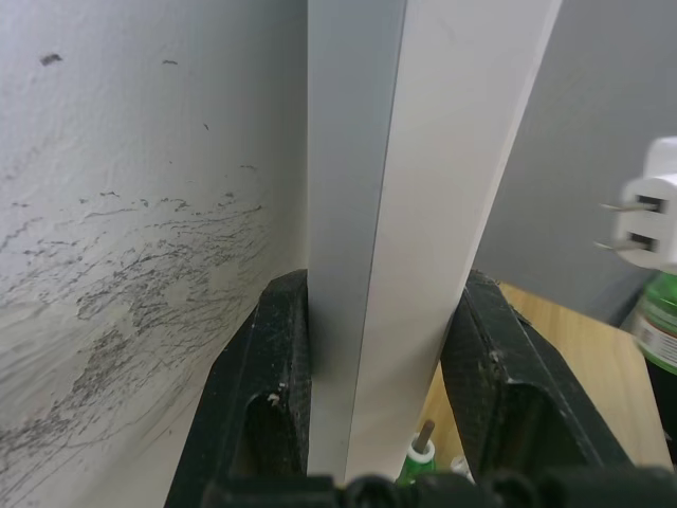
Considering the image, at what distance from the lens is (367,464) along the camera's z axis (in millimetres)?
102

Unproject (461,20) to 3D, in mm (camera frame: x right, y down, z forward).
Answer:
(15, -28, 50)

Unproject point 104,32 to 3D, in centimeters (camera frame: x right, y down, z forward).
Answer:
(-3.7, -3.5, 6.7)

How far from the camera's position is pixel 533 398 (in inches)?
2.38

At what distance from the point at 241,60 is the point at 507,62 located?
61 millimetres

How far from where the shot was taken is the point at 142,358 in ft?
0.347

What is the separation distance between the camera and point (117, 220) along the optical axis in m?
0.083

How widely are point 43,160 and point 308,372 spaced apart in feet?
0.190

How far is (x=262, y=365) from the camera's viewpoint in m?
0.065

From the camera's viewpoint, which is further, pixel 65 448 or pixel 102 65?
pixel 65 448

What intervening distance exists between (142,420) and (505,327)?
0.099 meters

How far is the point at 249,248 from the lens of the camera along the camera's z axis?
0.416 feet

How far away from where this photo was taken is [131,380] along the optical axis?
10.5 centimetres

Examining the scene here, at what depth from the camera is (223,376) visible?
0.216ft

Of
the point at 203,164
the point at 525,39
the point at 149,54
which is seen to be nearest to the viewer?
the point at 525,39

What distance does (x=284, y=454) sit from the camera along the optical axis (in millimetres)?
65

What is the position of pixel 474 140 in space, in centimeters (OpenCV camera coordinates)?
(1.9, -1.6, 5.8)

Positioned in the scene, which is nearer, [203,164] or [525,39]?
[525,39]

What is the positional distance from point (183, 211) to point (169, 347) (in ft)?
0.133

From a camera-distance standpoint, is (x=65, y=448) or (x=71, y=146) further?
(x=65, y=448)

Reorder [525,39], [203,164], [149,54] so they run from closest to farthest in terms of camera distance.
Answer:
[525,39] < [149,54] < [203,164]

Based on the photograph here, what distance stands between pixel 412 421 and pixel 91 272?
74mm

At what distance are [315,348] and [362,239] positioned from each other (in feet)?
0.094
